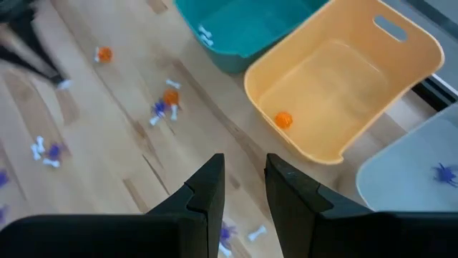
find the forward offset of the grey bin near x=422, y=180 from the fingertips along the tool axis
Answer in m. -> 0.151 m
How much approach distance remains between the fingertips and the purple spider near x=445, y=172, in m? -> 0.154 m
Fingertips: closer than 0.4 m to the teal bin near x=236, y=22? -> yes
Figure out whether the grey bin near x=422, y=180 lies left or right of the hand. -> right
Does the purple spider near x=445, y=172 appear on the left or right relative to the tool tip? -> right
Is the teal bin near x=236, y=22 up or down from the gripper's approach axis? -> up
